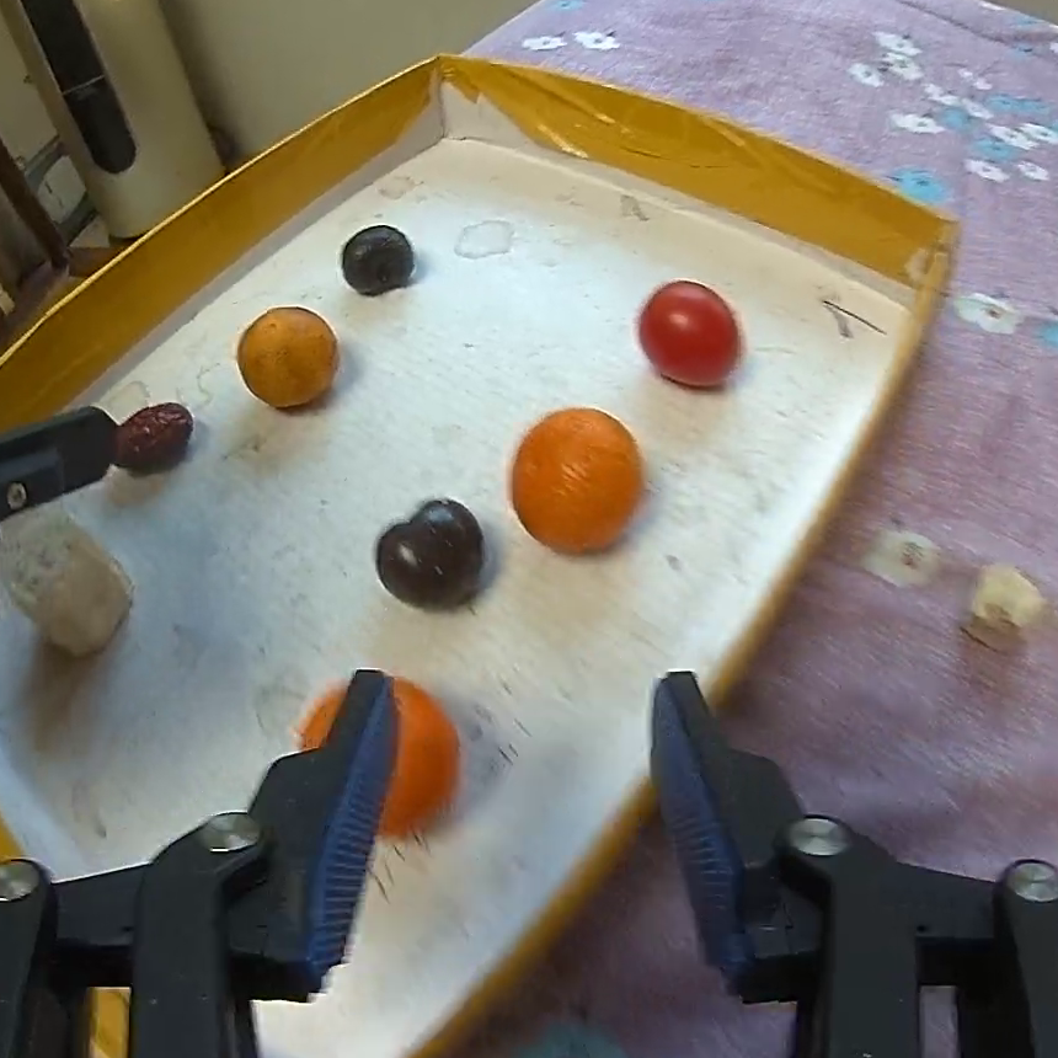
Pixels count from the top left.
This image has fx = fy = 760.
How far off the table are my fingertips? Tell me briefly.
The tips are 5 cm up.
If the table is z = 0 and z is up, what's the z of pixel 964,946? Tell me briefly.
Its height is 9 cm.
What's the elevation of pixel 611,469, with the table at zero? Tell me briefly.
It's 3 cm up.
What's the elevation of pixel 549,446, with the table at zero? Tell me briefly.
It's 3 cm up.
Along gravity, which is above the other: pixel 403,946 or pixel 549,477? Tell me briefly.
Pixel 549,477 is higher.
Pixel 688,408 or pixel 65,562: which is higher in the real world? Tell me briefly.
Pixel 65,562 is higher.
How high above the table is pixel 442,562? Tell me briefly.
Its height is 2 cm.
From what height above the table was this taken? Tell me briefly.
It's 17 cm up.
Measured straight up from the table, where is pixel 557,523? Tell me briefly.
Its height is 2 cm.
